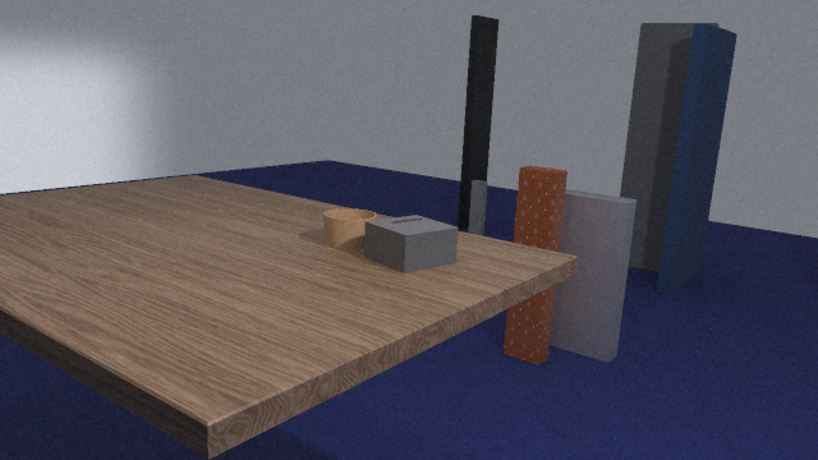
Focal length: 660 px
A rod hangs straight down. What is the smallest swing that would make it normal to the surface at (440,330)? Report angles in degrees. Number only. 90
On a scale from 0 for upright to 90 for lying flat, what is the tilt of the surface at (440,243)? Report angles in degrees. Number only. 0
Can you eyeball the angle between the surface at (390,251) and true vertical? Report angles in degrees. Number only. 0
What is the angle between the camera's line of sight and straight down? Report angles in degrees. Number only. 77
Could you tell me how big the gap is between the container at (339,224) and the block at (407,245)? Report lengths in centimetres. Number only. 3.2
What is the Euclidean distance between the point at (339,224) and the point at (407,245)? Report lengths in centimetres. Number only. 13.6
